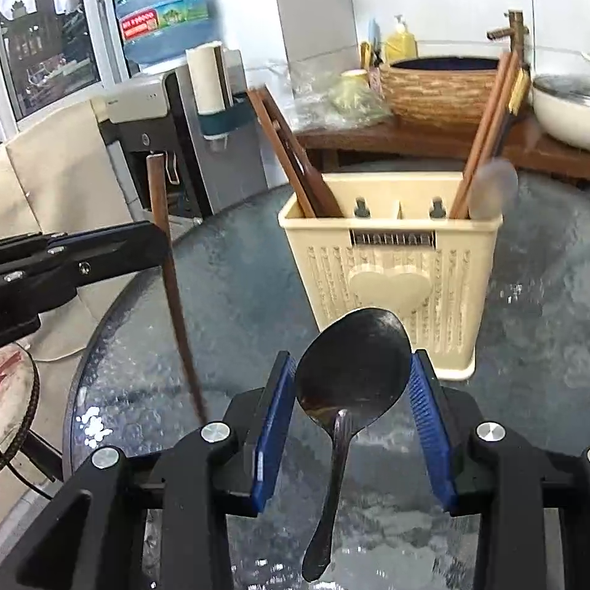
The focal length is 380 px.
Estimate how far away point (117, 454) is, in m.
0.063
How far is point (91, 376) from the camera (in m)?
0.354
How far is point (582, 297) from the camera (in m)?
0.359
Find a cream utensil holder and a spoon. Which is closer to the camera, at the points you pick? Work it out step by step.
Cream utensil holder: pixel (410, 263), depth ≈ 24.2 cm
Spoon: pixel (352, 371), depth ≈ 12.2 cm
Compare the depths: 12.2 < 24.2
Closer to the camera: spoon
